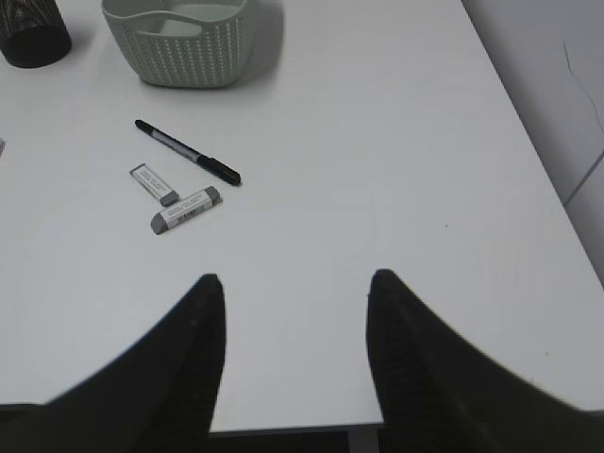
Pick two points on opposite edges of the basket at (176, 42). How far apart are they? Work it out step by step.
Real size ≈ 13.9 cm
Edges: (118, 43), (253, 43)
Size in the image = 253 - 118 = 135 px
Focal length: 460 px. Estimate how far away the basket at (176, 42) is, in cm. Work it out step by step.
Distance from the camera = focal length × real size / size in the image = 460 × 13.9 / 135 = 47.4 cm
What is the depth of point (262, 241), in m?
0.402
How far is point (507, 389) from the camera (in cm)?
7.0
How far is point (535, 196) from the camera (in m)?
0.435
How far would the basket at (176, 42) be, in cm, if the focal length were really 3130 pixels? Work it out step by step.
Distance from the camera = focal length × real size / size in the image = 3130 × 13.9 / 135 = 322.3 cm
